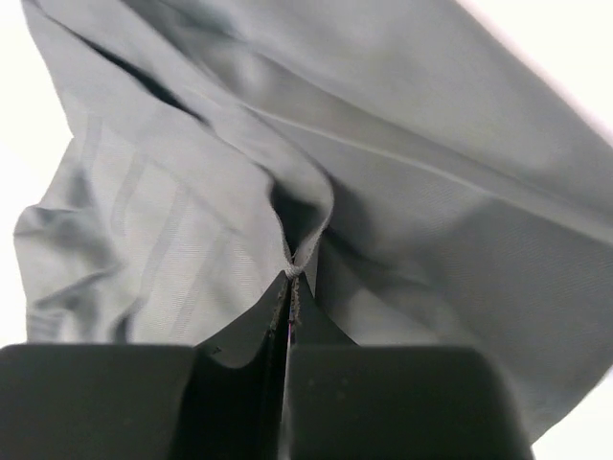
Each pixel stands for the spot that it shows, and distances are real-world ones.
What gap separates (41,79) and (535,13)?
0.424m

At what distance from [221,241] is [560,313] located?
178 millimetres

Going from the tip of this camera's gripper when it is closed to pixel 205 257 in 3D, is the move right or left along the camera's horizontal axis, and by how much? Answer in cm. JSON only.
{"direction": "left", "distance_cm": 5.9}

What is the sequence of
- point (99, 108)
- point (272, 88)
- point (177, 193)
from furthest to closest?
point (99, 108) > point (177, 193) > point (272, 88)

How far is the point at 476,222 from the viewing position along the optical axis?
0.535 ft

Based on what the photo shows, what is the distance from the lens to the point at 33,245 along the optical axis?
32.8cm

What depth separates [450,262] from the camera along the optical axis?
0.171 m

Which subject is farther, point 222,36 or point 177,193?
point 177,193

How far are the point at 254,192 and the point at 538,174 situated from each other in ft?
0.465

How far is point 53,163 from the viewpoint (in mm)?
365

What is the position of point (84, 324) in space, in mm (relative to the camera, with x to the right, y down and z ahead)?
(-195, 80, 328)

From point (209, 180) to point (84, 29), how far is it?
0.163 meters

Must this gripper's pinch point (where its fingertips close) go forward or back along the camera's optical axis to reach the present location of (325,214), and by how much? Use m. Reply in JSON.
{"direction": "forward", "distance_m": 0.045}

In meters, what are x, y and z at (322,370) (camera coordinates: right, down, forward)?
(0.001, 0.012, 0.033)

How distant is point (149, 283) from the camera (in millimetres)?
287

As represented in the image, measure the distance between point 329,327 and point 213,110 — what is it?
183 mm

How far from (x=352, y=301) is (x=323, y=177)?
65mm

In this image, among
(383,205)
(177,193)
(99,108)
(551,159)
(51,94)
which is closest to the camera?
(551,159)

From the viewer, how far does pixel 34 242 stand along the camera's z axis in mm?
327

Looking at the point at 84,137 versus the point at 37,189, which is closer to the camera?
the point at 84,137

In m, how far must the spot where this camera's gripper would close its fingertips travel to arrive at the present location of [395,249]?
0.060

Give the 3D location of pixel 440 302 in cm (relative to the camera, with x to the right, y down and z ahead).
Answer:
(6.3, 3.2, 17.7)

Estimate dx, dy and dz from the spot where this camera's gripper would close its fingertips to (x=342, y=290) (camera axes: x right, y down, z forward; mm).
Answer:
(24, 13, 43)

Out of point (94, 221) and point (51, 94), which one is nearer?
point (94, 221)

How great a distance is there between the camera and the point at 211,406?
4.1 centimetres

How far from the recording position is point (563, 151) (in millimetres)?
147

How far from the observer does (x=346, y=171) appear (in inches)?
7.37
